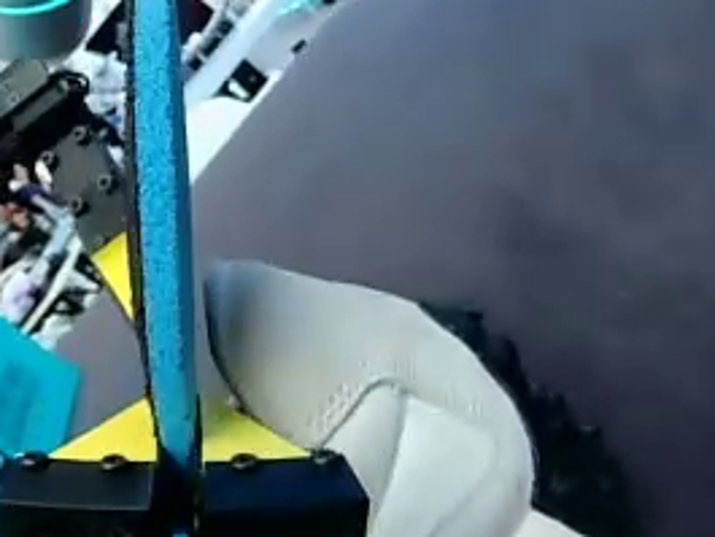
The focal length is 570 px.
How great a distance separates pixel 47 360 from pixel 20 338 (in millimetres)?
43

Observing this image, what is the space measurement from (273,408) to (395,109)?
373 millimetres

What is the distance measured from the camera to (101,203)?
16.3cm

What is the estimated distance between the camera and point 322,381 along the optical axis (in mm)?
106

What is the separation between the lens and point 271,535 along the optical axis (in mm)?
78

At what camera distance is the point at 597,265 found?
0.204 metres

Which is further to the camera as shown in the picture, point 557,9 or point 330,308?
point 557,9

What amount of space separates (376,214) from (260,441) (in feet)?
0.899

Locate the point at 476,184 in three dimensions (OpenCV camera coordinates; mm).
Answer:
(64, -42, 297)

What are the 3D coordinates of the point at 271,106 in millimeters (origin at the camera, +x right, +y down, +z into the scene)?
(-122, -236, 807)

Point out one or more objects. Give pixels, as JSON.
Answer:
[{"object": "insole", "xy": [165, 198]}]

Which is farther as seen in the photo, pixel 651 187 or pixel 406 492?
pixel 651 187

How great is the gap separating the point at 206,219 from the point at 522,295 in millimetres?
521

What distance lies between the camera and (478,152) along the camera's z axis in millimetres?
315

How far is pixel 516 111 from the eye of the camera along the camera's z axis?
1.007 ft

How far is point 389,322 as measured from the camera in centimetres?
12.1

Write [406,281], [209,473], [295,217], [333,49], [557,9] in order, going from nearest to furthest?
[209,473] < [406,281] < [557,9] < [295,217] < [333,49]

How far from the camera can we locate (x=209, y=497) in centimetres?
7.7
